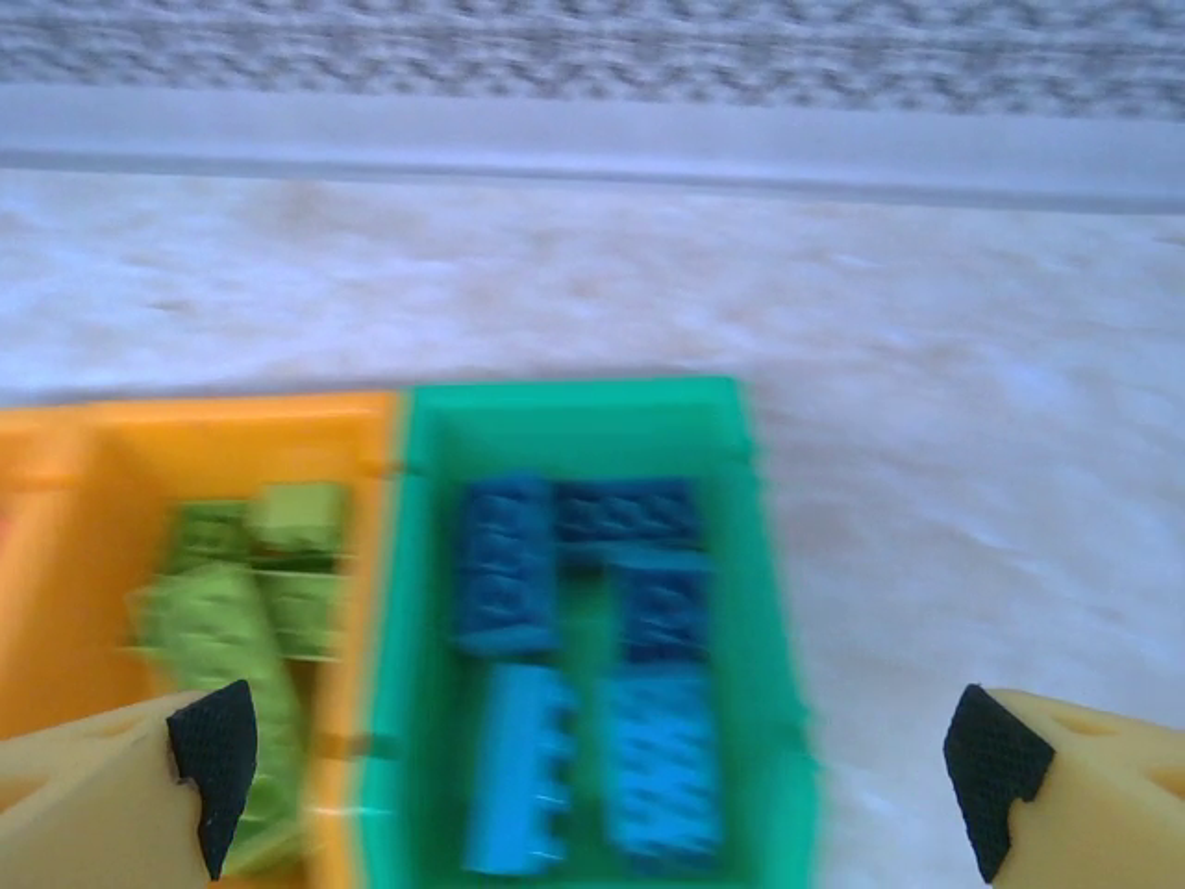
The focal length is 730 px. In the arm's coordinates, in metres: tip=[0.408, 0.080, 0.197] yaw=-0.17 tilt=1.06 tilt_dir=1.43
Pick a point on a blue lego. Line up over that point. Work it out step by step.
Blue lego: pixel (663, 767)
Where the gripper would land: (621, 863)
Gap right in the picture ≈ 0.014 m
Gap up in the picture ≈ 0.025 m
Picture right, in the arm's axes = (cos(yaw), sin(yaw)) = (cos(-0.17), sin(-0.17)) = (0.986, -0.169)
Picture up, in the arm's axes = (-sin(yaw), cos(yaw)) = (0.169, 0.986)
Move = gap right * picture right + gap up * picture up = 0.014 * (0.986, -0.169) + 0.025 * (0.169, 0.986) = (0.018, 0.022) m
New position = tip + move = (0.408, 0.080) + (0.018, 0.022) = (0.426, 0.102) m
Distance to move = sqrt(0.018^2 + 0.022^2) = 0.028 m
Lined up before the move (within 0.02 m)? 0.028 >= 0.02, so no
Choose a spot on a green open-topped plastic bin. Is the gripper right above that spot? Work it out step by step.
Green open-topped plastic bin: pixel (623, 426)
Where the gripper would land: (621, 863)
Gap right in the picture ≈ 0.005 m
Gap up in the picture ≈ 0.135 m
Picture right, in the arm's axes = (cos(yaw), sin(yaw)) = (cos(-0.17), sin(-0.17)) = (0.986, -0.169)
Picture up, in the arm's axes = (-sin(yaw), cos(yaw)) = (0.169, 0.986)
Move = gap right * picture right + gap up * picture up = 0.005 * (0.986, -0.169) + 0.135 * (0.169, 0.986) = (0.028, 0.132) m
New position = tip + move = (0.408, 0.080) + (0.028, 0.132) = (0.436, 0.212) m
Distance to move = sqrt(0.028^2 + 0.132^2) = 0.135 m
Lined up (within 0.02 m)? 0.135 >= 0.02, so no
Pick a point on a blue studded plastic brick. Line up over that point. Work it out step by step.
Blue studded plastic brick: pixel (524, 754)
Where the gripper would land: (621, 863)
Gap right in the picture ≈ -0.031 m
Gap up in the picture ≈ 0.030 m
Picture right, in the arm's axes = (cos(yaw), sin(yaw)) = (cos(-0.17), sin(-0.17)) = (0.986, -0.169)
Picture up, in the arm's axes = (-sin(yaw), cos(yaw)) = (0.169, 0.986)
Move = gap right * picture right + gap up * picture up = -0.031 * (0.986, -0.169) + 0.030 * (0.169, 0.986) = (-0.025, 0.035) m
New position = tip + move = (0.408, 0.080) + (-0.025, 0.035) = (0.383, 0.115) m
Distance to move = sqrt((-0.025)^2 + 0.035^2) = 0.043 m
Lined up before the move (within 0.02 m)? 0.043 >= 0.02, so no
